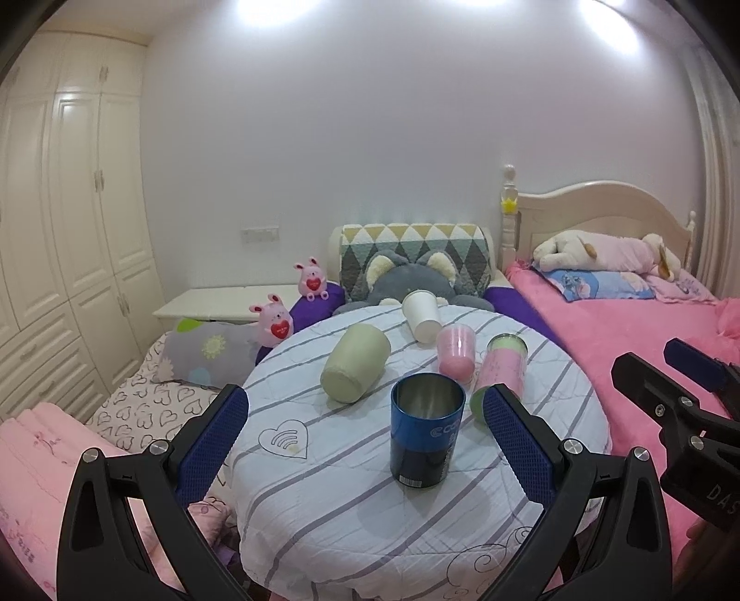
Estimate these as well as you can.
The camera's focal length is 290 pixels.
Set the gripper width for the green cup located at 356,369: how wide is it?
A. 74mm
B. 143mm
Answer:
A
the white paper cup located at 422,315, width
A. 96mm
B. 160mm
C. 58mm
D. 264mm
Answer:
C
Which is closer to the camera if you compare the white paper cup located at 422,315 and the green cup located at 356,369?
A. the green cup
B. the white paper cup
Answer:
A
Quick check: how far is the round table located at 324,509 from the green cup located at 356,369?
A. 180mm
B. 366mm
C. 743mm
D. 89mm
Answer:
A
Report the point-to-point distance between the white paper cup located at 422,315 and the pink plastic cup located at 457,354.
A. 236mm
B. 125mm
Answer:
B
